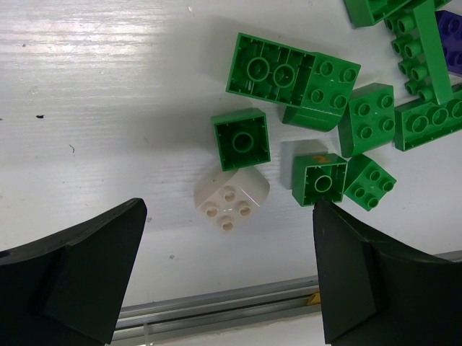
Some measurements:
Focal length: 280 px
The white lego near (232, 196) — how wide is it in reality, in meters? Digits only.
0.048
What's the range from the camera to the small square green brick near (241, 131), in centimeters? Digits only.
17.1
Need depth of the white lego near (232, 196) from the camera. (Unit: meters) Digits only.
0.189
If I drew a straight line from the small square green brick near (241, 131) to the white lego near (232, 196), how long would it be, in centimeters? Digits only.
4.5
